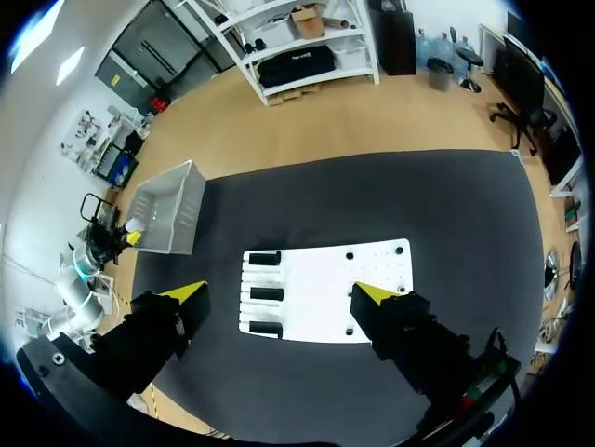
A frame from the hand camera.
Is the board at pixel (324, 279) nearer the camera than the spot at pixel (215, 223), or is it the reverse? board at pixel (324, 279)
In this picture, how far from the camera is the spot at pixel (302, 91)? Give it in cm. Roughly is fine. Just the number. 163
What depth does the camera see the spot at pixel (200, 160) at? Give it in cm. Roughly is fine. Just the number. 188
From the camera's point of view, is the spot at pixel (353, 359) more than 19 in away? No
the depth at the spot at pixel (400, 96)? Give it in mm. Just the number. 1232
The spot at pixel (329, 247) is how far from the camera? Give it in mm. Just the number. 323
